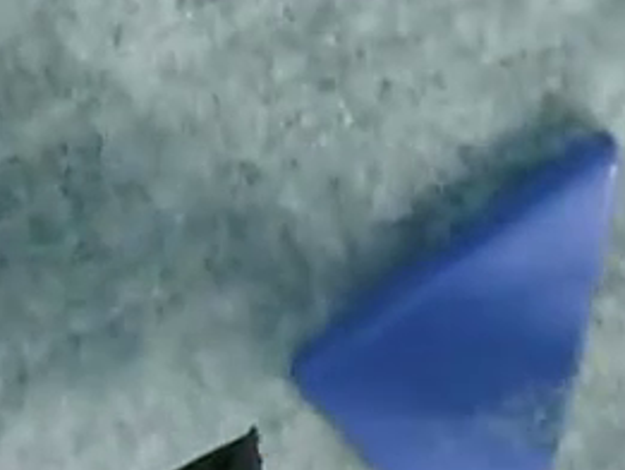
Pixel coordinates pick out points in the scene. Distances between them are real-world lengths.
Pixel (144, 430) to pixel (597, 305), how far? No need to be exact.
6 centimeters
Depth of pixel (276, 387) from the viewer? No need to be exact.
14 centimeters
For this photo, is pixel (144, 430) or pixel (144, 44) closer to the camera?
pixel (144, 44)
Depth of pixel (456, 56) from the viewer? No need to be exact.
12 centimeters
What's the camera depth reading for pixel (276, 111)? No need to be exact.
13 centimeters
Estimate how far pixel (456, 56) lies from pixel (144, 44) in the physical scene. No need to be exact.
4 centimeters
